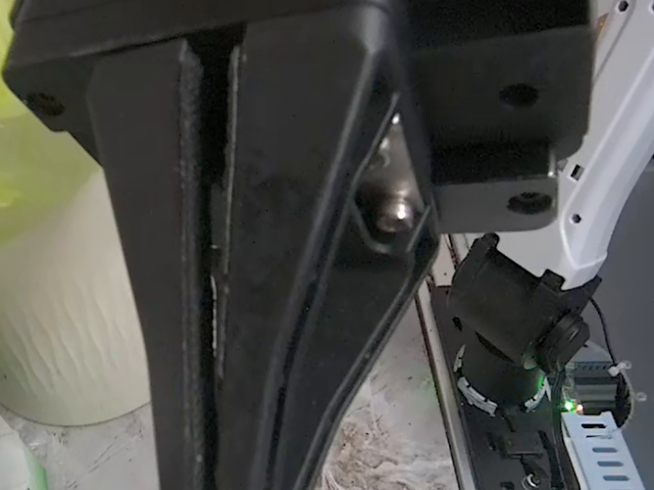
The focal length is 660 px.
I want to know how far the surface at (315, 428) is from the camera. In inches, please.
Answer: 4 inches.
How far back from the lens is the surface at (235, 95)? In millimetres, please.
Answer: 101 millimetres.
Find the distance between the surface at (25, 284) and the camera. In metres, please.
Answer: 0.39 metres.
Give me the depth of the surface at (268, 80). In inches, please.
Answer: 4 inches.
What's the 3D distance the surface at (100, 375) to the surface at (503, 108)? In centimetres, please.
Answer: 43 centimetres.
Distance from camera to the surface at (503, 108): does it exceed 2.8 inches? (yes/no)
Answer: Yes.
